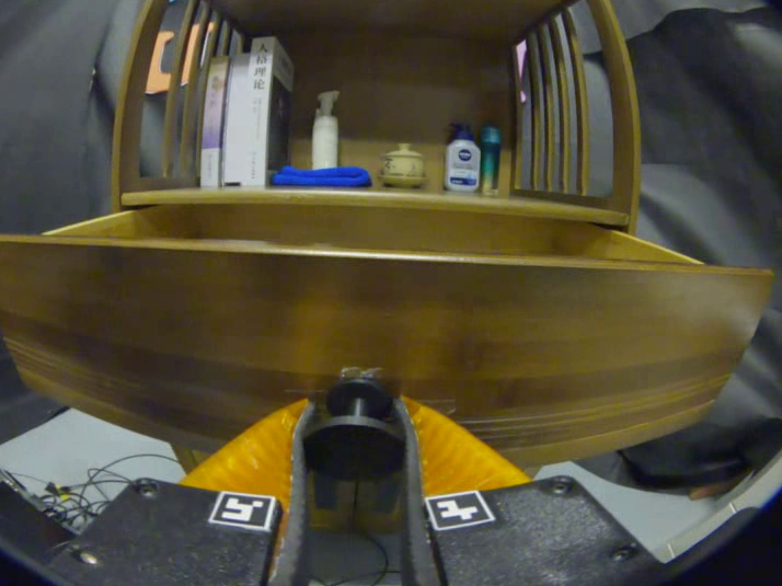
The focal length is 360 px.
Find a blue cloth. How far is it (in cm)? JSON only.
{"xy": [337, 176], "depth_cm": 50.2}
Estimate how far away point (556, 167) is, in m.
0.482
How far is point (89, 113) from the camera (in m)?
0.882
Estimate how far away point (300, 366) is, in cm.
15.8
